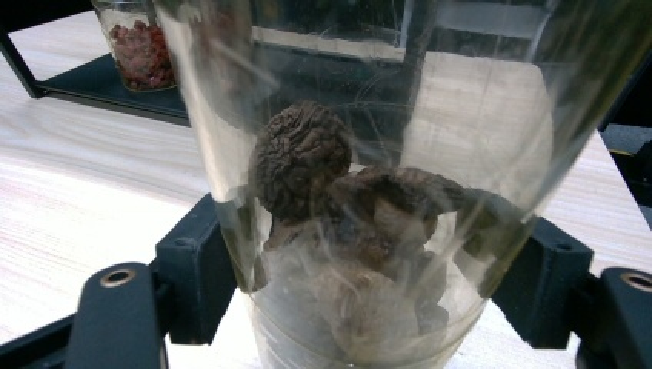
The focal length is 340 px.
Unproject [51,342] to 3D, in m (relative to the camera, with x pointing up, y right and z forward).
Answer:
(-0.028, -0.048, 0.058)

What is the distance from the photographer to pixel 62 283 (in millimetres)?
193

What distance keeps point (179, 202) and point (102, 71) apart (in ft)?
0.833

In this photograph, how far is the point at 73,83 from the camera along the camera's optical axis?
0.358 meters

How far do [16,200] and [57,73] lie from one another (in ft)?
0.800

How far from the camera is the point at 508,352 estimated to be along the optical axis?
0.543 ft

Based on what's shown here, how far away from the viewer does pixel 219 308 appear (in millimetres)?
77

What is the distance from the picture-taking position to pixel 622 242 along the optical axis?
0.725 ft

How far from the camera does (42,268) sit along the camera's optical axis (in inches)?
7.88

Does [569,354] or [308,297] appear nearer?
[308,297]

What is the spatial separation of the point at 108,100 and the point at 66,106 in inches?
1.96

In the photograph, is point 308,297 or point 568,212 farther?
point 568,212

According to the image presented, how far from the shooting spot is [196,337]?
71 mm

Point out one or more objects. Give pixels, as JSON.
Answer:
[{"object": "glass jar", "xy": [369, 191]}]

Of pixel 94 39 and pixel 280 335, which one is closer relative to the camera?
pixel 280 335

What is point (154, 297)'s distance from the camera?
5.8cm

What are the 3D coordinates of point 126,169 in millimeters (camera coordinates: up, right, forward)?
(11, -161, 270)

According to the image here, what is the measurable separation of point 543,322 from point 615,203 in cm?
24.7
